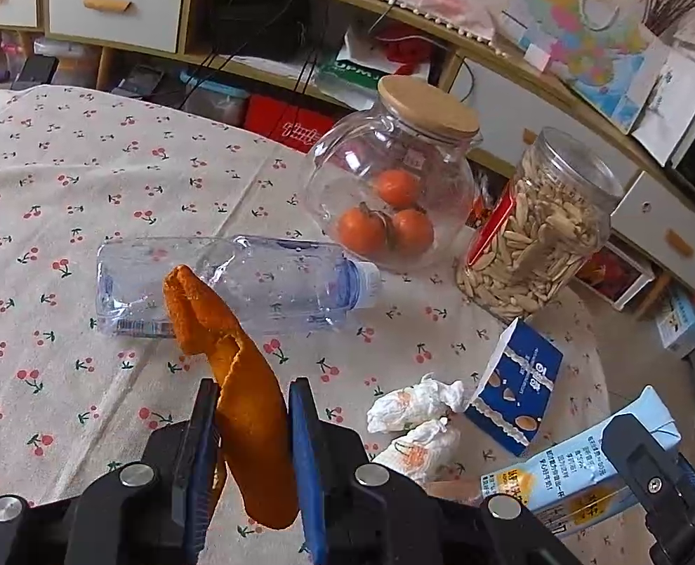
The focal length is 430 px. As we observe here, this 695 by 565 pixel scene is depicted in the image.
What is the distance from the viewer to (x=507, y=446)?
0.287 m

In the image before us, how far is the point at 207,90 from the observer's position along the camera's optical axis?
0.886 metres

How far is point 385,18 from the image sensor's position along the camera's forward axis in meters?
0.756

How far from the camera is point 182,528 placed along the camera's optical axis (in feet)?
0.202

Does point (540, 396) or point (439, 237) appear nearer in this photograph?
point (540, 396)

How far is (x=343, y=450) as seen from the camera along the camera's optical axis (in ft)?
0.288

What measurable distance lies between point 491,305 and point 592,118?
0.712m

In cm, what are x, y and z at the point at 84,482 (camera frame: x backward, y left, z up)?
(-17.5, 13.0, -10.5)

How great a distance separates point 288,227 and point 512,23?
87.7 centimetres

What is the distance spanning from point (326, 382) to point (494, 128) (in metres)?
0.745

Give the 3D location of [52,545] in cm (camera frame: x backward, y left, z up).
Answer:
(-5.2, 4.9, -4.8)

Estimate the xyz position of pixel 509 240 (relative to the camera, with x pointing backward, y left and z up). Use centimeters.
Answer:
(-33.0, -13.1, 3.3)

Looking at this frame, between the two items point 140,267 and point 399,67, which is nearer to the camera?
point 140,267

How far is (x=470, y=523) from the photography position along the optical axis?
0.233 feet

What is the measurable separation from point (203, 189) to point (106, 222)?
8.7 cm

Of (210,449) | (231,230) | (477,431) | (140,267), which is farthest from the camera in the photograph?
(231,230)

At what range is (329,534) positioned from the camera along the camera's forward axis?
6.6 centimetres

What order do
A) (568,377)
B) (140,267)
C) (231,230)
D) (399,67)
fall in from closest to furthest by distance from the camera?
(140,267) → (231,230) → (568,377) → (399,67)

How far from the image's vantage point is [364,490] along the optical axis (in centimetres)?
7.4

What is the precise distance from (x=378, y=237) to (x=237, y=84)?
0.730 meters

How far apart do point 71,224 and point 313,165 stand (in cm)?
18.5

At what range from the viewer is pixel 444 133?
293 mm

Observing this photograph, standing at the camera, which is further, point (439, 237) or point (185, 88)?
point (185, 88)
